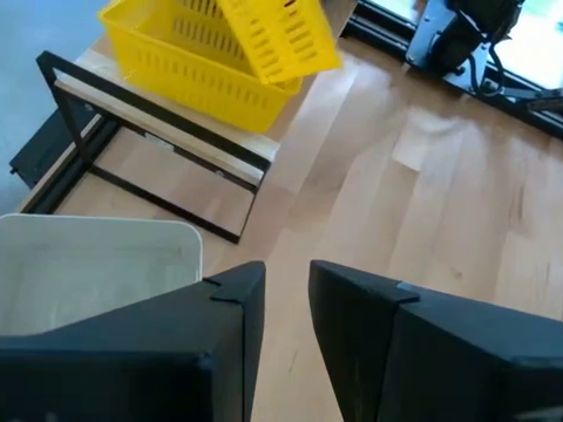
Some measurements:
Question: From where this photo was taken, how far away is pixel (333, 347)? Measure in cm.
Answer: 8.7 cm

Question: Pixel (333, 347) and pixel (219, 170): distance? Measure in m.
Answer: 0.247 m

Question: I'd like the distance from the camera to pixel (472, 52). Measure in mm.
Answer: 607 mm

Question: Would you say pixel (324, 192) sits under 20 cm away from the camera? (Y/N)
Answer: N

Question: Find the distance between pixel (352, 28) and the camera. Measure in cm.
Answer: 64.4 cm

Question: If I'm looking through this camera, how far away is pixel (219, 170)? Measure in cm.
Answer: 31.7 cm

